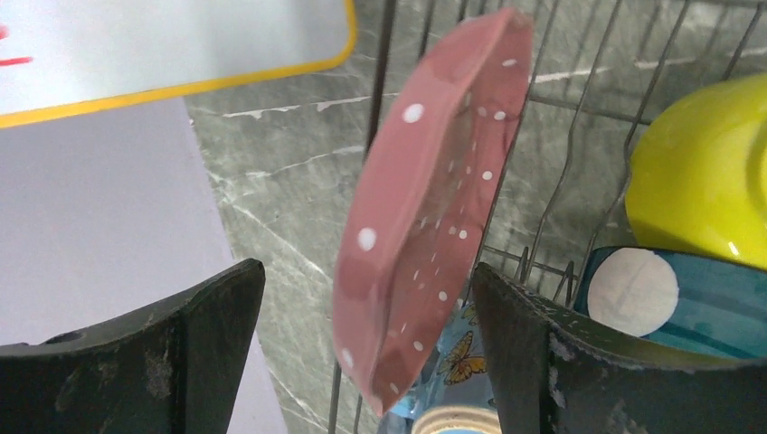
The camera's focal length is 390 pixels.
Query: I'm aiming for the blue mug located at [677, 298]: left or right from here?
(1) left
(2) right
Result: 2
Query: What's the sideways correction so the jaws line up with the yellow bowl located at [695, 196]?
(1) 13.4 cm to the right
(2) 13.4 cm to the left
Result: 1
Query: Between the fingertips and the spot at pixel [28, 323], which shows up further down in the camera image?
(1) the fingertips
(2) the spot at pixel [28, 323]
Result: 2
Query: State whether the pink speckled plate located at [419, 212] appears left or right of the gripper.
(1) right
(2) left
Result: 1
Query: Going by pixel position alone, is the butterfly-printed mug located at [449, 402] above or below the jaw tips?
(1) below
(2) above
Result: 1
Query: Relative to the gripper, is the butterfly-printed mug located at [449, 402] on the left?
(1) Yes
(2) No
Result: 2
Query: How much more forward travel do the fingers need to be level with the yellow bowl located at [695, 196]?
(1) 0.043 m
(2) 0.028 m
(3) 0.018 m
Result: 2
